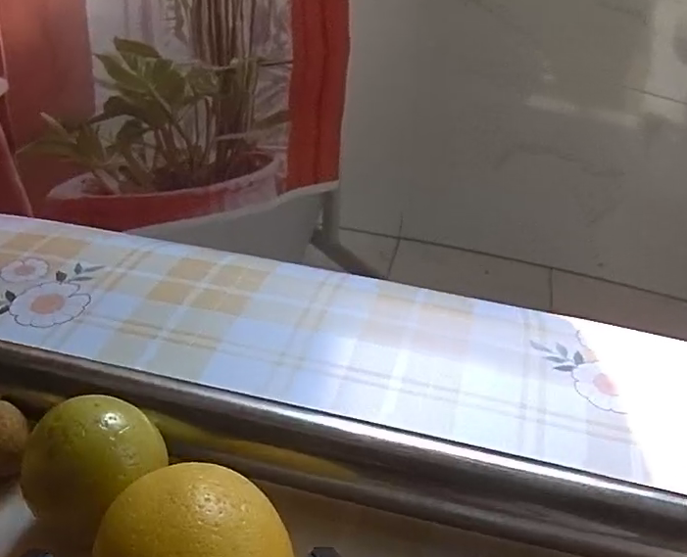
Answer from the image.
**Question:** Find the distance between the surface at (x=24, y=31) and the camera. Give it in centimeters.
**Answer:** Looks like 79.0 centimeters.

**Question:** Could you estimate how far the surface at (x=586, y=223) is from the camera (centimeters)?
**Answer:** The camera is 131.6 centimeters from the surface at (x=586, y=223).

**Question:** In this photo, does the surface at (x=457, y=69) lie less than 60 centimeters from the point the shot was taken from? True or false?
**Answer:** false

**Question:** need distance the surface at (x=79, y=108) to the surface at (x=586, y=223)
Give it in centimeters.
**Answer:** About 90.3 centimeters.

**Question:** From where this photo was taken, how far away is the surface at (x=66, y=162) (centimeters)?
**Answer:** Approximately 90.3 centimeters.

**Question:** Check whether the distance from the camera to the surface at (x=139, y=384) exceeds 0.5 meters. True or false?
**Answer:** false

